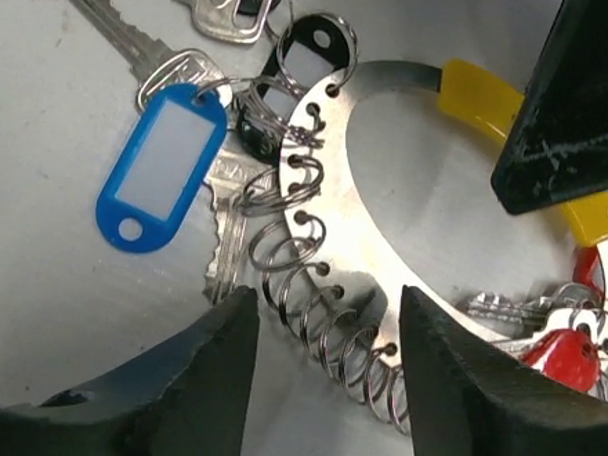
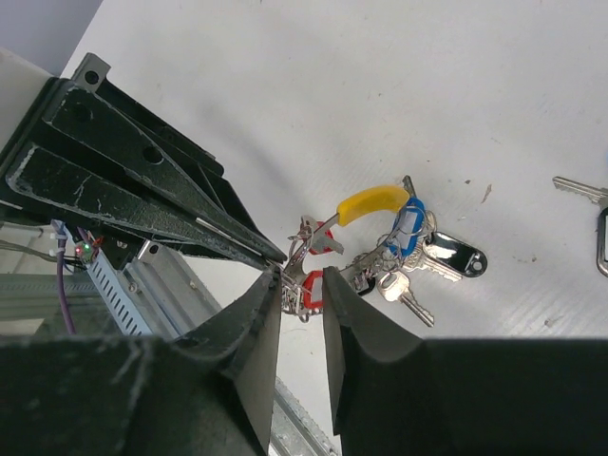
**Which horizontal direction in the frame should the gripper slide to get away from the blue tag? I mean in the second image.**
left

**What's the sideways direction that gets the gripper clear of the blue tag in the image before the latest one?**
right

